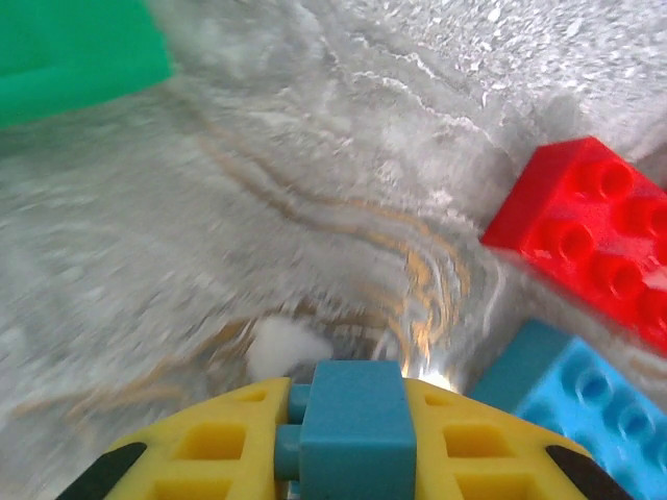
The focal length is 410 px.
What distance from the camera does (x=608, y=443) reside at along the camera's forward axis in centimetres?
10.3

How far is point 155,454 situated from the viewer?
0.198 feet

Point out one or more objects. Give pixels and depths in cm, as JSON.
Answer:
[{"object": "red lego", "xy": [593, 233], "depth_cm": 9.5}, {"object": "small light blue lego", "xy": [356, 423], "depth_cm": 6.9}]

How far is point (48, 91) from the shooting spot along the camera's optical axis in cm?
6.4

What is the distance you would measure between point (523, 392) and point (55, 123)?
128 mm

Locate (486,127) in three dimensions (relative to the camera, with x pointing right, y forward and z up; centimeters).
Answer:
(3.9, 10.7, 3.2)

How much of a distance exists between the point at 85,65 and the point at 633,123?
13.2 cm

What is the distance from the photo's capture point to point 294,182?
10.2 centimetres

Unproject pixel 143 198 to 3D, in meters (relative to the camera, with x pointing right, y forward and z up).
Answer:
(-0.047, 0.097, 0.012)

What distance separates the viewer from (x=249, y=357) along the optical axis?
0.11 m

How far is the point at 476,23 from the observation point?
0.10m

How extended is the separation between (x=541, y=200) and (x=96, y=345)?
11.3cm

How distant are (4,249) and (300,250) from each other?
69 mm

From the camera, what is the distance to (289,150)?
10.1 cm

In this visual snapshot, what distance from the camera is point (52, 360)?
99mm
